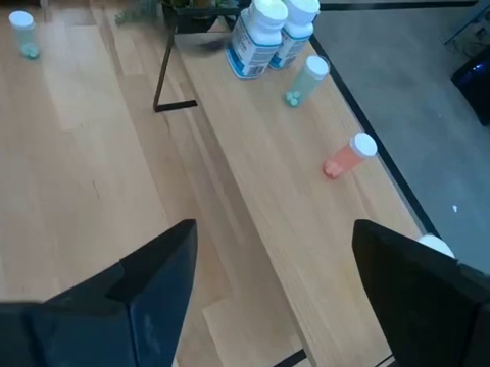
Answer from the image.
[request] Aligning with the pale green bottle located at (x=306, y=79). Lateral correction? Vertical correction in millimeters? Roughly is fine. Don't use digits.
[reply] Sixty-three millimetres to the right, thirty-two millimetres up.
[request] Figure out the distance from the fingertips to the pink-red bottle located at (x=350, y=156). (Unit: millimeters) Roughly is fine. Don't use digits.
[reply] Two hundred fifty-three millimetres.
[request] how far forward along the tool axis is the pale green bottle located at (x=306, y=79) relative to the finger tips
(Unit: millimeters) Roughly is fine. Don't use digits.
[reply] Two hundred seventy-eight millimetres.
